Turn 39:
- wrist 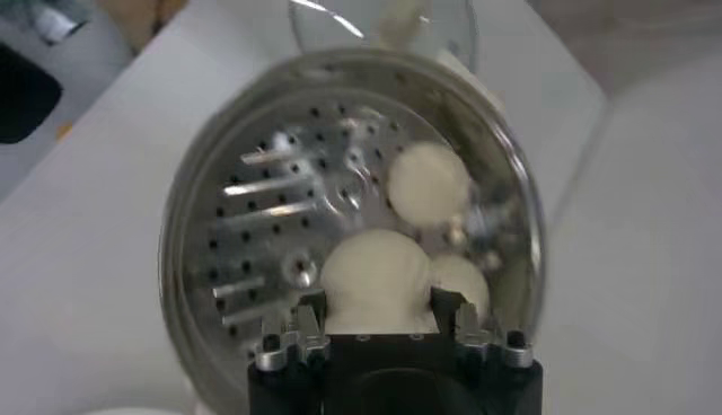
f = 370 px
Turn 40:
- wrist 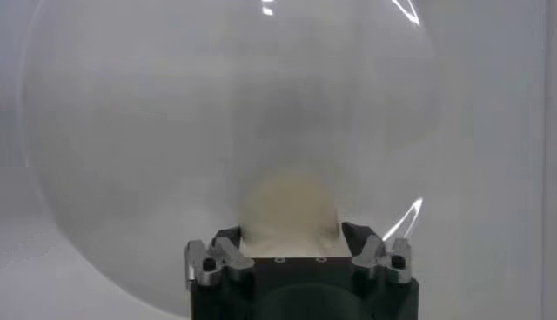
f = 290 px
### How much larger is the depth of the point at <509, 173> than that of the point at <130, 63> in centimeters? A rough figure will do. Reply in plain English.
How much farther the point at <509, 173> is than the point at <130, 63> from the camera: 9 centimeters.

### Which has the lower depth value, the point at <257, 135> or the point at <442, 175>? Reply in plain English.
Of the point at <442, 175> and the point at <257, 135>, the one nearer the lens is the point at <257, 135>.

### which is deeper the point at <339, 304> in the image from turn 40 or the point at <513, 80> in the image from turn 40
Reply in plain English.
Of the two, the point at <339, 304> in the image from turn 40 and the point at <513, 80> in the image from turn 40, the farther is the point at <513, 80> in the image from turn 40.

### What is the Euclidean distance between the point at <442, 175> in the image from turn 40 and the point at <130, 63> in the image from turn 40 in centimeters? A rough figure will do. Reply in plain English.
The direct distance between the point at <442, 175> in the image from turn 40 and the point at <130, 63> in the image from turn 40 works out to 28 centimeters.

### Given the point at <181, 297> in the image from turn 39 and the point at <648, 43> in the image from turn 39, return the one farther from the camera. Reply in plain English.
Of the point at <181, 297> in the image from turn 39 and the point at <648, 43> in the image from turn 39, the one with the larger depth is the point at <648, 43> in the image from turn 39.

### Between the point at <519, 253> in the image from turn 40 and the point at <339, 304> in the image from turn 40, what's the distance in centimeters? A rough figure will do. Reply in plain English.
The Euclidean distance from the point at <519, 253> in the image from turn 40 to the point at <339, 304> in the image from turn 40 measures 29 centimeters.

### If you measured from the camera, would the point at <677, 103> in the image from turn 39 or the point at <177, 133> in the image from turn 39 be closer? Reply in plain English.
In the depth comparison of the point at <677, 103> in the image from turn 39 and the point at <177, 133> in the image from turn 39, the closer one is the point at <177, 133> in the image from turn 39.

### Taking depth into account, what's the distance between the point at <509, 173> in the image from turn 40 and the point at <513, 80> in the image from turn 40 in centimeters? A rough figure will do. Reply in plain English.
The point at <509, 173> in the image from turn 40 and the point at <513, 80> in the image from turn 40 are 9 centimeters apart.

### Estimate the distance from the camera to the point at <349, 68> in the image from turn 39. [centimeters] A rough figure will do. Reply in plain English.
In camera coordinates, the point at <349, 68> in the image from turn 39 has a depth of 28 centimeters.

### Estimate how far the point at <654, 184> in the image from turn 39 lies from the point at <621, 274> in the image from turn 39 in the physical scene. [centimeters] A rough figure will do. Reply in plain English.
Straight-line distance, the point at <621, 274> in the image from turn 39 to the point at <654, 184> in the image from turn 39: 15 centimeters.

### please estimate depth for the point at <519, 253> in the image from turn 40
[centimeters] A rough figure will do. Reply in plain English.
Looking through the camera, the point at <519, 253> in the image from turn 40 is about 30 centimeters away.

